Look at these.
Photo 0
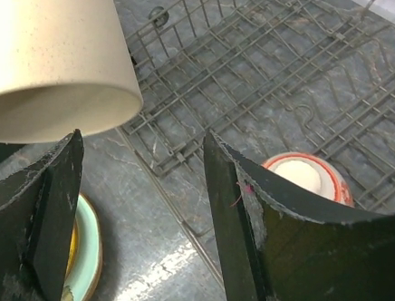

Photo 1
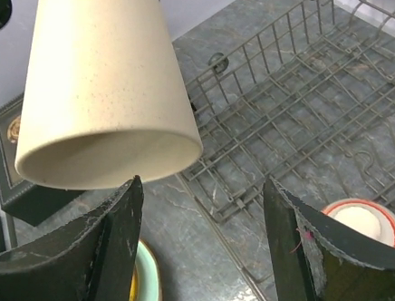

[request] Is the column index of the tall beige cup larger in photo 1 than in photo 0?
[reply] yes
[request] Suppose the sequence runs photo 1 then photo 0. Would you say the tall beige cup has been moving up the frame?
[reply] yes
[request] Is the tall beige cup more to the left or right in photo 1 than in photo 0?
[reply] right
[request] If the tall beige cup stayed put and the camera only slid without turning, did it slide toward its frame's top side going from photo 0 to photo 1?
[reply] yes
